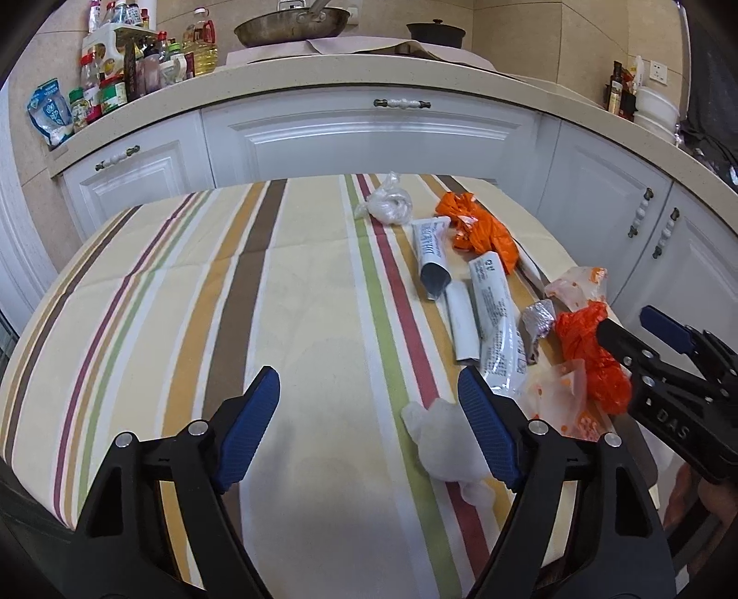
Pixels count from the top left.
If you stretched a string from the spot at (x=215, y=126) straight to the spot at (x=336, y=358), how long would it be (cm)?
50.0 cm
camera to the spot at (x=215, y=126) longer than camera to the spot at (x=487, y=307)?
yes
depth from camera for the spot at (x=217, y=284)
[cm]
It's about 24.1 cm away.
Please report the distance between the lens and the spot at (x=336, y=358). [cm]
I'd estimate 19.1 cm.
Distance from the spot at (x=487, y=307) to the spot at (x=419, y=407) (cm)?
My estimate is 8.9 cm.
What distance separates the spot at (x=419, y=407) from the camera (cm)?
Roughly 16.3 cm from the viewpoint.
